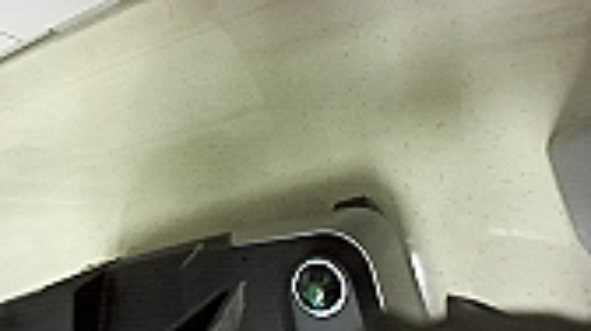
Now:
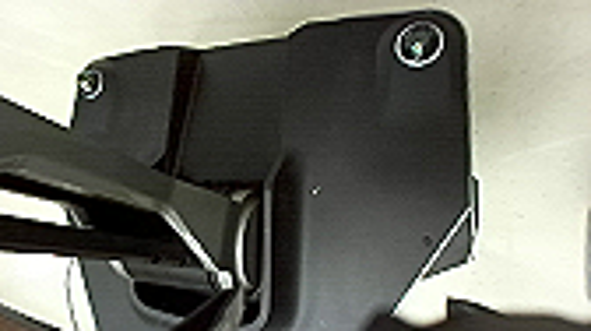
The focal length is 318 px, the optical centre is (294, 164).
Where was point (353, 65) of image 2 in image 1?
[253, 318]
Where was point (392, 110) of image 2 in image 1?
out of view
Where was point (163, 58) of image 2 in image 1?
[58, 310]
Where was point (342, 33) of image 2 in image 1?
[234, 276]
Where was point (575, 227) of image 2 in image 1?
out of view
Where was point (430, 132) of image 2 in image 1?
out of view
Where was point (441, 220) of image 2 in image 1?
out of view
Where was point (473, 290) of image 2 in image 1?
out of view
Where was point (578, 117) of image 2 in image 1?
[550, 250]
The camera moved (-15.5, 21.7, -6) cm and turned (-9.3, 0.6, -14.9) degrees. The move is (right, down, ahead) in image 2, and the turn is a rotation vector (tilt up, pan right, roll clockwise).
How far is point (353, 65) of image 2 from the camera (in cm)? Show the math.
Match in image 1: (253, 318)
Lens distortion: small
Corrected for the turn = (253, 318) rotated by (9.3, -0.6, 14.9) degrees = (222, 244)
Parallax in y = 244 − 65 = 179 px
Pixels from centre = 244 − 164 = 80 px
Depth = (focal length × move down − pixels from centre × move ahead) ÷ parallax = (318 × 21.7 − 80 × (-6)) ÷ 179 = (6900.6 − (-480)) ÷ 179 = 7380.6 ÷ 179 = 41.2 cm
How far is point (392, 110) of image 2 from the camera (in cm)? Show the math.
Match in image 1: out of view, so can't triangulate
Estimated depth ≈ 38.8 cm
